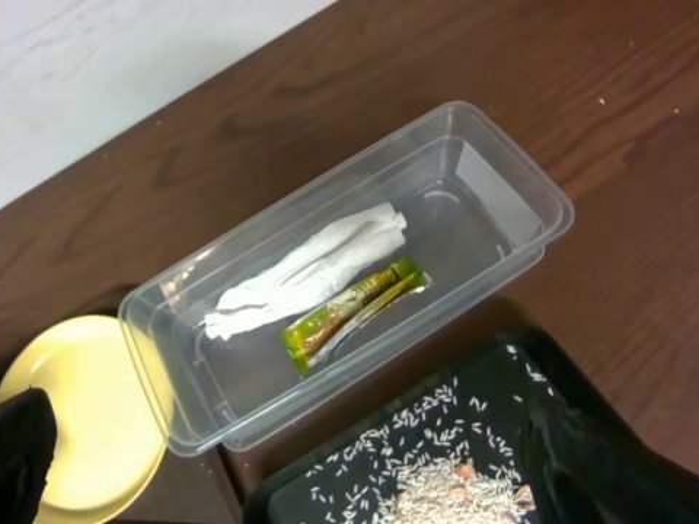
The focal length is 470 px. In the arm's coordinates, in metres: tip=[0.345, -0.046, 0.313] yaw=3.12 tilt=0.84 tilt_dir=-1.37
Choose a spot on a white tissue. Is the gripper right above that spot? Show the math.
White tissue: pixel (361, 237)
Spot straight below the gripper: (375, 448)
Offset right in the image ≈ 0.000 m
Offset up in the image ≈ 0.174 m
Image right, in the arm's axes = (cos(yaw), sin(yaw)) = (cos(3.12), sin(3.12)) = (-1.000, 0.022)
Image up, in the arm's axes = (-sin(yaw), cos(yaw)) = (-0.022, -1.000)
Move = offset right · image right + offset up · image up = 0.000 · (-1.000, 0.022) + 0.174 · (-0.022, -1.000) = (-0.004, -0.174) m
Target = tip + move = (0.345, -0.046) + (-0.004, -0.174) = (0.341, -0.220) m
Length of the move = √((-0.004)² + (-0.174)²) = 0.174 m
Lined up (within 0.02 m)? 0.174 ≥ 0.02, so no
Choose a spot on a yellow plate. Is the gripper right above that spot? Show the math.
Yellow plate: pixel (73, 363)
Spot straight below the gripper: (375, 448)
Offset right in the image ≈ -0.290 m
Offset up in the image ≈ 0.077 m
Image right, in the arm's axes = (cos(yaw), sin(yaw)) = (cos(3.12), sin(3.12)) = (-1.000, 0.022)
Image up, in the arm's axes = (-sin(yaw), cos(yaw)) = (-0.022, -1.000)
Move = offset right · image right + offset up · image up = -0.290 · (-1.000, 0.022) + 0.077 · (-0.022, -1.000) = (0.288, -0.083) m
Target = tip + move = (0.345, -0.046) + (0.288, -0.083) = (0.633, -0.129) m
Length of the move = √(0.288² + (-0.083)²) = 0.300 m
Lined up (within 0.02 m)? 0.300 ≥ 0.02, so no
